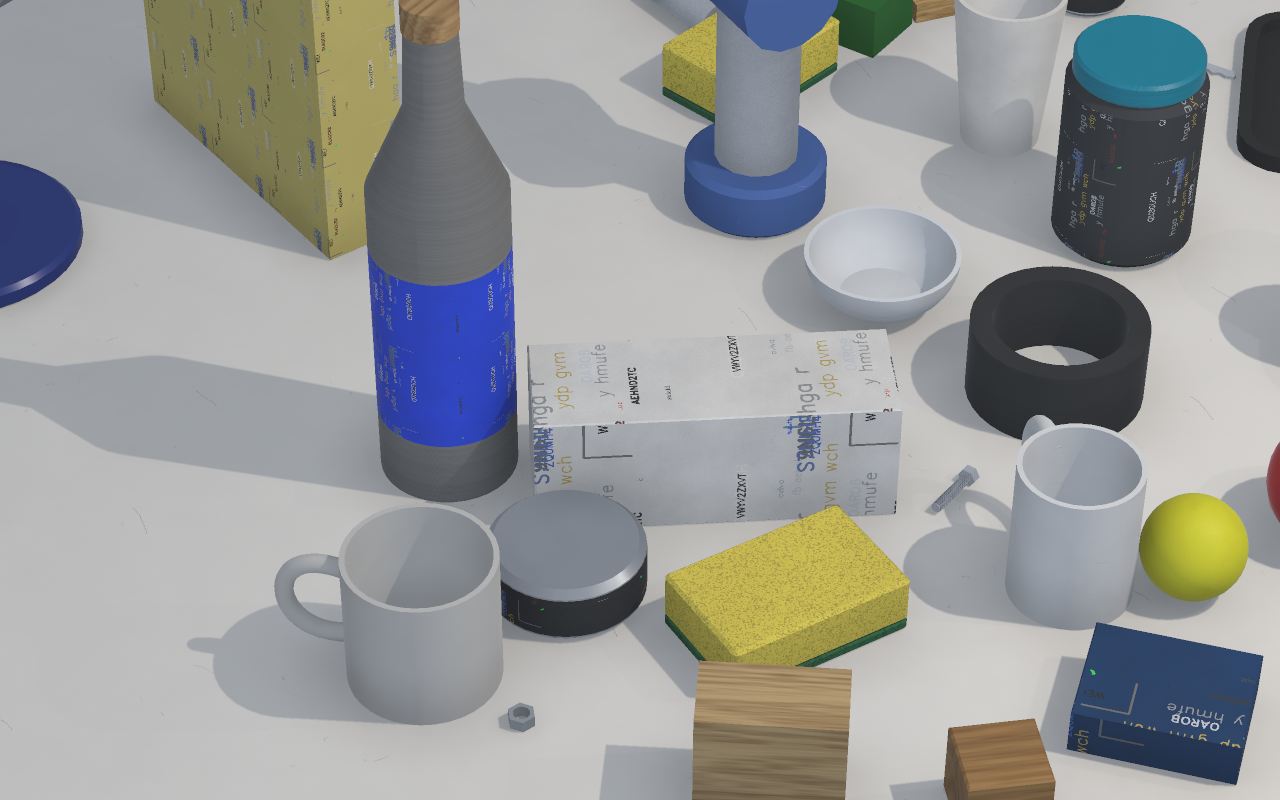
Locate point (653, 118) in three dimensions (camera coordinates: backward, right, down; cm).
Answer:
(-213.9, 0.8, -17.6)

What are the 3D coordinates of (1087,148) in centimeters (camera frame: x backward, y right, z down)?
(-197.6, 25.8, -14.5)

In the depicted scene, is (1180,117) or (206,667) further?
(1180,117)

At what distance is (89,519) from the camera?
1.85 metres

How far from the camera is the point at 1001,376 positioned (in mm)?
1887

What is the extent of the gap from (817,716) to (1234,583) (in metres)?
0.27

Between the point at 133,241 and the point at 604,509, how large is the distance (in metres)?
0.40

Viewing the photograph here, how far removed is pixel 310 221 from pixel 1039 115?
0.45 meters

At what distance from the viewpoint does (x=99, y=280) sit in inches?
79.25

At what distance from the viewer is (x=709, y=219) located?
2.04 metres

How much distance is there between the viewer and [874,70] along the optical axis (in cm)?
217.9

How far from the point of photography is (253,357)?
77.12 inches

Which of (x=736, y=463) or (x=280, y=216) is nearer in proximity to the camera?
(x=736, y=463)

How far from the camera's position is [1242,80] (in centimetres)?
215.1

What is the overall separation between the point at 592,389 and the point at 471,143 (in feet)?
0.53

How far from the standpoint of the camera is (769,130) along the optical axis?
2013 millimetres

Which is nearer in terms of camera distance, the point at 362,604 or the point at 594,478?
the point at 362,604
